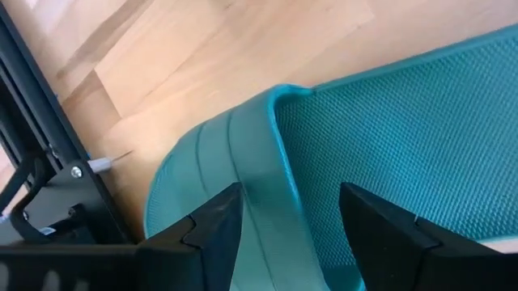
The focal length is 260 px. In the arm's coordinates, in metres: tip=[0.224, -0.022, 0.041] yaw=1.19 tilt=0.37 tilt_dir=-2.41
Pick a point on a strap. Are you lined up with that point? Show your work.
Strap: at (259, 211)
Where the gripper would land: (285, 193)
Gap right in the picture ≈ -0.009 m
Gap up in the picture ≈ -0.006 m
Picture right, in the arm's axes = (cos(yaw), sin(yaw)) = (cos(1.19), sin(1.19)) = (0.372, 0.928)
Picture up, in the arm's axes = (-sin(yaw), cos(yaw)) = (-0.928, 0.372)
Move = gap right · picture right + gap up · picture up = -0.009 · (0.372, 0.928) + (-0.006) · (-0.928, 0.372) = (0.002, -0.011) m
New position = tip + move = (0.224, -0.022) + (0.002, -0.011) = (0.226, -0.033) m
Length of the move = √(0.002² + (-0.011)²) = 0.011 m
Lined up (within 0.02 m)? 0.011 < 0.02, so yes
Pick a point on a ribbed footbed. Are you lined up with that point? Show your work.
Ribbed footbed: at (421, 130)
Where the gripper would land: (285, 193)
Gap right in the picture ≈ 0.054 m
Gap up in the picture ≈ 0.024 m
Picture right, in the arm's axes = (cos(yaw), sin(yaw)) = (cos(1.19), sin(1.19)) = (0.372, 0.928)
Picture up, in the arm's axes = (-sin(yaw), cos(yaw)) = (-0.928, 0.372)
Move = gap right · picture right + gap up · picture up = 0.054 · (0.372, 0.928) + 0.024 · (-0.928, 0.372) = (-0.002, 0.059) m
New position = tip + move = (0.224, -0.022) + (-0.002, 0.059) = (0.222, 0.037) m
Length of the move = √((-0.002)² + 0.059²) = 0.059 m
Lined up (within 0.02 m)? 0.059 ≥ 0.02, so no
